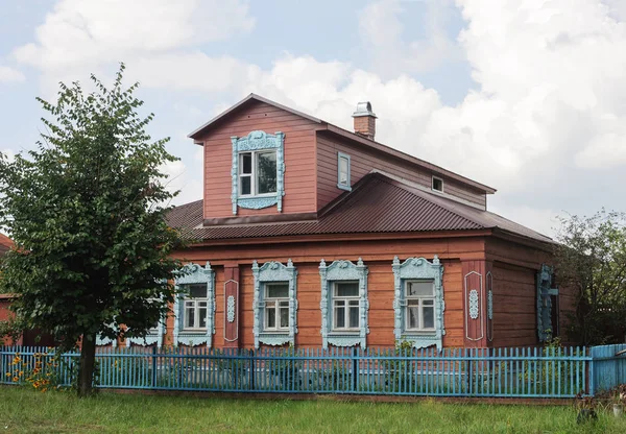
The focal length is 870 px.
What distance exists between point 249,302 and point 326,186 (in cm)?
391

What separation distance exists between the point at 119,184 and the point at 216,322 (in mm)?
6251

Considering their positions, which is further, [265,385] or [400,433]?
[265,385]

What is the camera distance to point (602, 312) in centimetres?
2598

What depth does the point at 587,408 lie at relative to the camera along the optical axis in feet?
47.1

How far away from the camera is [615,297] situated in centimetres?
2591

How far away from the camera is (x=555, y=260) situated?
1010 inches

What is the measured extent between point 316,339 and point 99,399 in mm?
6229

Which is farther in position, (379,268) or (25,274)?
(379,268)

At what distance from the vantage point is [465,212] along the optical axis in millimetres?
23500

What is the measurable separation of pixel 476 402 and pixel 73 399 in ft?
28.3

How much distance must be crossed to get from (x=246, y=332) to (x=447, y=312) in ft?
18.6

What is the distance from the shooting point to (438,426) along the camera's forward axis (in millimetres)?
14891

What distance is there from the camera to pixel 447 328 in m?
21.5

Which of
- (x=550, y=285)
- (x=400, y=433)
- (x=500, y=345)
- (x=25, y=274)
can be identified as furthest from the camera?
(x=550, y=285)

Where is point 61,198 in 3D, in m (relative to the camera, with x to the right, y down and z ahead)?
(-5.52, -0.40, 19.08)

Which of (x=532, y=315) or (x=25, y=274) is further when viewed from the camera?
(x=532, y=315)

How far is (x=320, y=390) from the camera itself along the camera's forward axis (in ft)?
64.5

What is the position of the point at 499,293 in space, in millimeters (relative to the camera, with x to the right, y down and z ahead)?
(4828, 1988, 22594)

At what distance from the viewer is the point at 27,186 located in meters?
18.9

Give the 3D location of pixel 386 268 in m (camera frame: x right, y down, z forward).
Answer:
(1.88, 1.32, 22.31)

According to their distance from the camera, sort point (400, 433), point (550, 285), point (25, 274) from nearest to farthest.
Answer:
point (400, 433) < point (25, 274) < point (550, 285)

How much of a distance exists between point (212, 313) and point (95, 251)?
19.6ft
